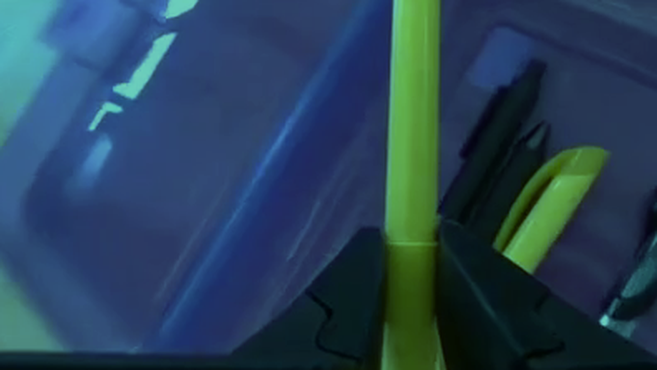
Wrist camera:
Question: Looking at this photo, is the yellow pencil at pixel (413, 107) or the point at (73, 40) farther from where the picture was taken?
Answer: The point at (73, 40).

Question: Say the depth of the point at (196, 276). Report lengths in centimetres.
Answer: 21.9 centimeters.

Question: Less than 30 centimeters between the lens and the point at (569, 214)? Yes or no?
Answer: Yes.

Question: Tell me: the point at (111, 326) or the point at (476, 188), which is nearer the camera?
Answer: The point at (476, 188).

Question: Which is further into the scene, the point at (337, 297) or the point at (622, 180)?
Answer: The point at (622, 180).

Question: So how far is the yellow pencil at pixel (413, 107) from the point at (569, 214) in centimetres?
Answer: 9.3 centimeters.

